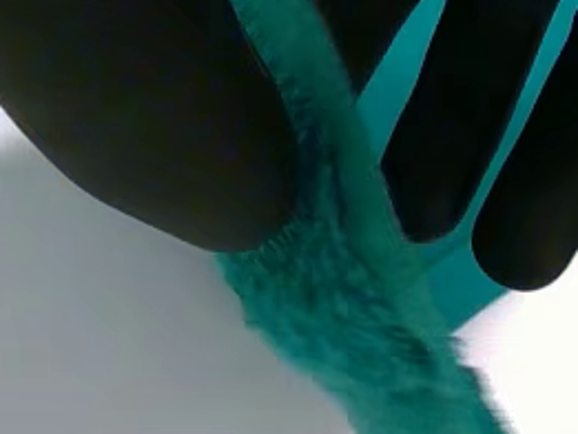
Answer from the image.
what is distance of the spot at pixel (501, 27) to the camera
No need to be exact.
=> about 0.13 metres
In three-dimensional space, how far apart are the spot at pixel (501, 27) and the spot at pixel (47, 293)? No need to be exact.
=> about 0.12 metres
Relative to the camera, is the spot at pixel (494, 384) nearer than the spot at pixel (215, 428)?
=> nope
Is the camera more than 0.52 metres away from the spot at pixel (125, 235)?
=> nope
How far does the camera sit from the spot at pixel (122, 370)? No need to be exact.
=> about 0.21 metres
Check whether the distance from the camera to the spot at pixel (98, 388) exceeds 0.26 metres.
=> nope
